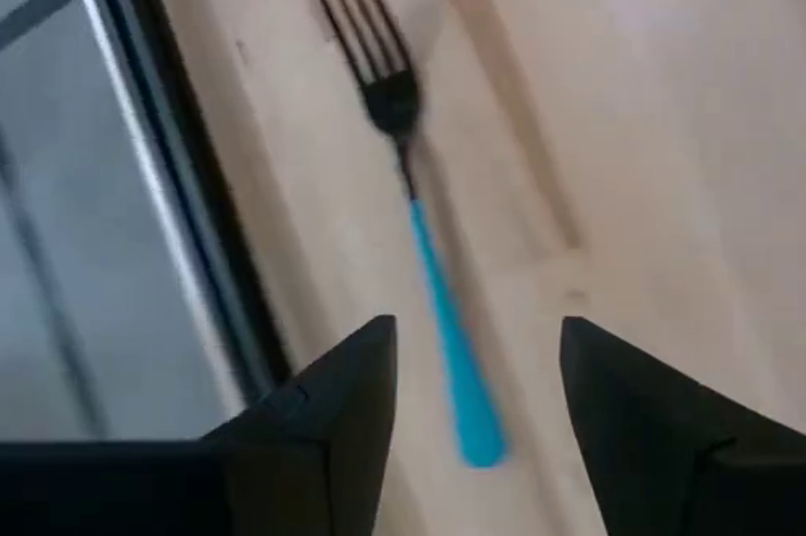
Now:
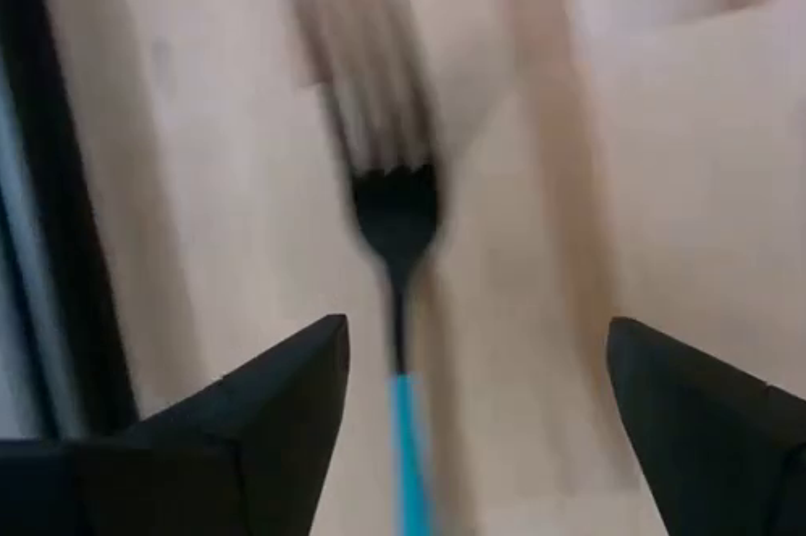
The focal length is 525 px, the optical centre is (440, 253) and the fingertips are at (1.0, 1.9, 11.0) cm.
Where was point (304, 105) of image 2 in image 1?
[329, 56]
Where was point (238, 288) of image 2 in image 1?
[308, 177]
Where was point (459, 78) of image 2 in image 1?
[414, 10]
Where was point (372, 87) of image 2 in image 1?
[365, 27]
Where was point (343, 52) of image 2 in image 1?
[343, 8]
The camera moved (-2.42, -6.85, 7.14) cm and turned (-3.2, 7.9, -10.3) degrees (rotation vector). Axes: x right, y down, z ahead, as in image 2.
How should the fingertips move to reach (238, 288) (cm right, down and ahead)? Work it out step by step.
In image 1: (308, 177)
Lens distortion: small
Corrected for the turn = (308, 177) rotated by (3.2, -7.9, 10.3) degrees = (246, 112)
Disparity in y = 112 - 288 = -176 px
Pixels from centre = 112 - 253 = -141 px
Depth = (focal length * move down - pixels from centre * move ahead) / disparity = (525 * (-6.85) - (-141) * 7.14) / (-176) = (-3596.25 - (-1006.74)) / (-176) = -2589.51 / (-176) = 14.7 cm
Right of the camera = (x - centre x) * depth / focal length = (238 - 440) * 14.7 / 525 = -5.7 cm
Down from the camera = (y - centre y) * depth / focal length = (288 - 253) * 14.7 / 525 = 1.0 cm
From the fingertips = (right, down, depth) - fingertips = (-5.7, 1.0, 14.7) - (1.0, 1.9, 11.0) = (-6.7, -0.9, 3.7) cm
Would the fingertips close on that exact spot? no
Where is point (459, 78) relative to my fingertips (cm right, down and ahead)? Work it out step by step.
In image 1: (414, 10)
Lens distortion: small
Corrected for the turn = (414, 10) rotated by (3.2, -7.9, 10.3) degrees = (388, -37)
Disparity in y = -37 - 78 = -115 px
Pixels from centre = -37 - 253 = -290 px
Depth = (focal length * move down - pixels from centre * move ahead) / disparity = (525 * (-6.85) - (-290) * 7.14) / (-115) = (-3596.25 - (-2070.6)) / (-115) = -1525.65 / (-115) = 13.3 cm
Right of the camera = (x - centre x) * depth / focal length = (459 - 440) * 13.3 / 525 = 0.5 cm
Down from the camera = (y - centre y) * depth / focal length = (78 - 253) * 13.3 / 525 = -4.4 cm
From the fingertips = (right, down, depth) - fingertips = (0.5, -4.4, 13.3) - (1.0, 1.9, 11.0) = (-0.5, -6.3, 2.3) cm
Would the fingertips close on that exact spot? no
